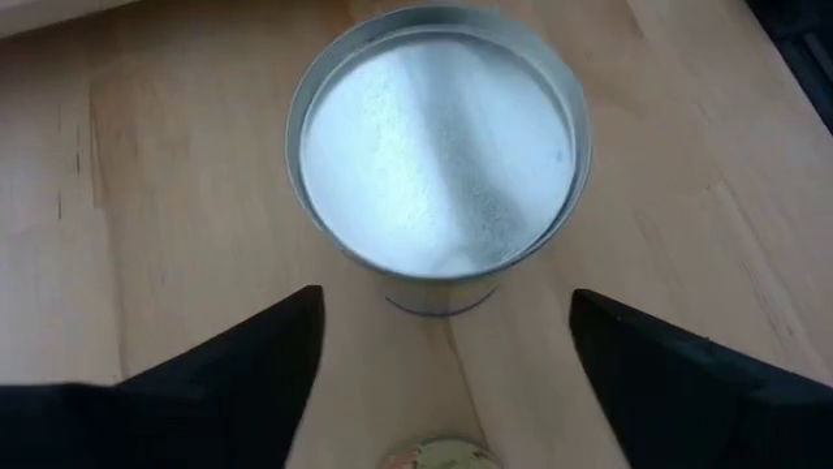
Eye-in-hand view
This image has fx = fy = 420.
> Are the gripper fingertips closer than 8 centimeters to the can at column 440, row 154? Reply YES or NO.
YES.
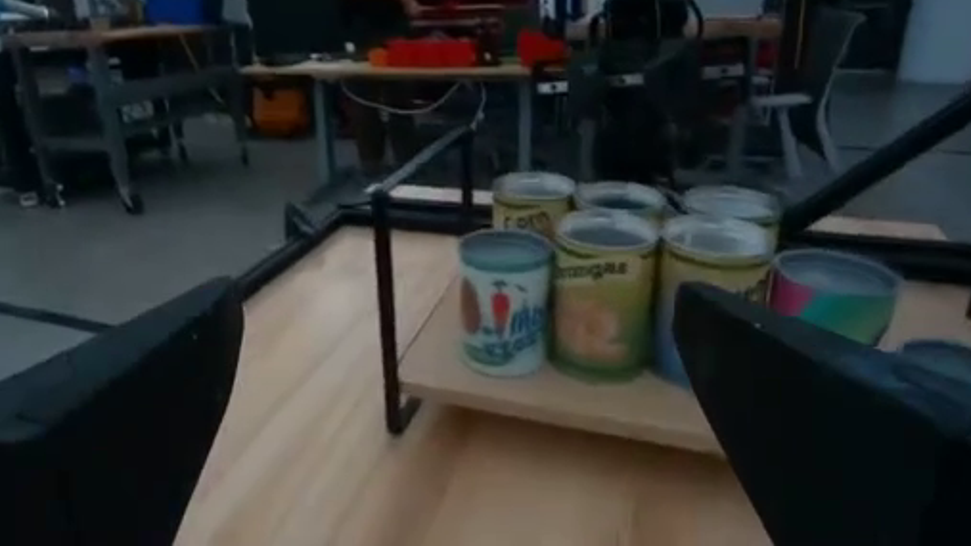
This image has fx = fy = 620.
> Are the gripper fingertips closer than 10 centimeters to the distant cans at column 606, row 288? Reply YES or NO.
NO.
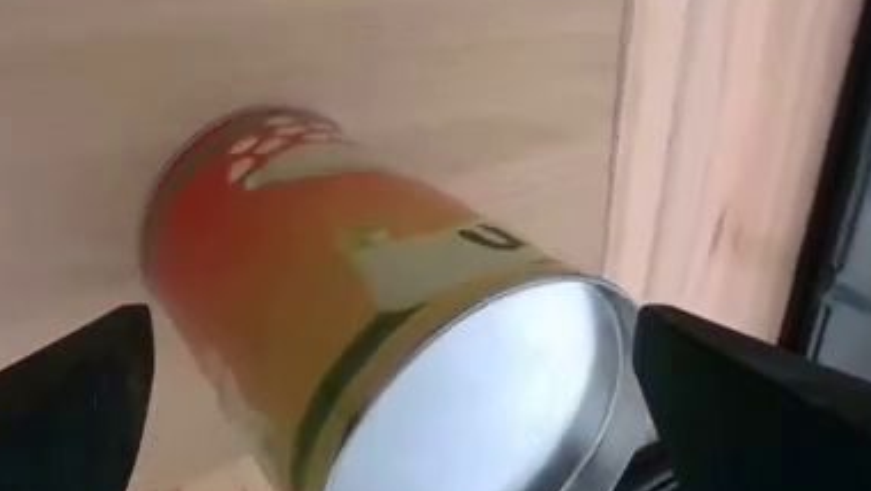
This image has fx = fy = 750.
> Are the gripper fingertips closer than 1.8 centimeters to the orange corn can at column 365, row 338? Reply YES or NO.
YES.
